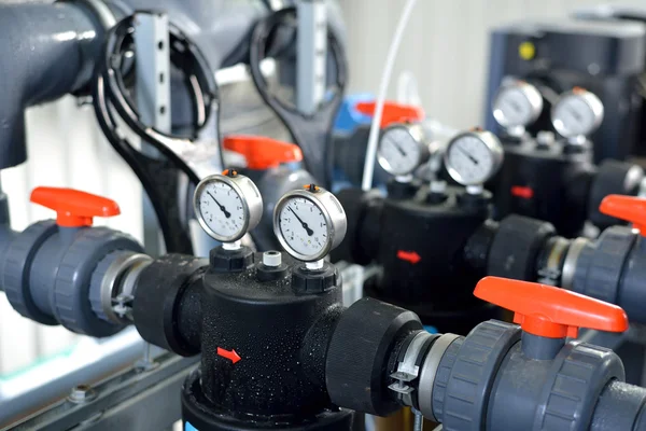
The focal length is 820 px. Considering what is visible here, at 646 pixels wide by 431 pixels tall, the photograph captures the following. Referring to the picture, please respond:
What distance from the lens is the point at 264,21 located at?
1389 millimetres

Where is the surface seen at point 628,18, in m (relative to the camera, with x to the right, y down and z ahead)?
(0.72, -0.46, 1.94)

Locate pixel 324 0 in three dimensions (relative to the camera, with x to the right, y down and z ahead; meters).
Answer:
(0.00, -0.38, 1.47)

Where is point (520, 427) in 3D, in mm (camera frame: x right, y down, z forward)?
(167, 179, 697)

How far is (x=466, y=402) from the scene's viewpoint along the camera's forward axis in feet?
2.35

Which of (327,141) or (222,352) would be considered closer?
(222,352)

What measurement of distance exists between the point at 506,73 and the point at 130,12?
1035mm

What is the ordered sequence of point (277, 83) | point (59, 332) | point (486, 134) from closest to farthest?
1. point (486, 134)
2. point (59, 332)
3. point (277, 83)

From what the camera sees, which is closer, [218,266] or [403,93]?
[218,266]

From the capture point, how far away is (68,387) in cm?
119

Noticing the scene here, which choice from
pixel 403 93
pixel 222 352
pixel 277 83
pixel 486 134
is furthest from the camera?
pixel 403 93

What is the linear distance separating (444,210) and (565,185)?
35cm

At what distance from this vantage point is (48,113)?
50.5 inches

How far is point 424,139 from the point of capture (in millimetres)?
1193

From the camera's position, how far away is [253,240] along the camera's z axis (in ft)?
4.02

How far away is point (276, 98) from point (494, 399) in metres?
0.81

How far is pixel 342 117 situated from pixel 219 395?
1.05m

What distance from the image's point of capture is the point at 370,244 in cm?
120

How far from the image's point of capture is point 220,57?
52.2 inches

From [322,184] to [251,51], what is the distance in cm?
26

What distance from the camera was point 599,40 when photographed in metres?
1.77

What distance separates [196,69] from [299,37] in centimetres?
32
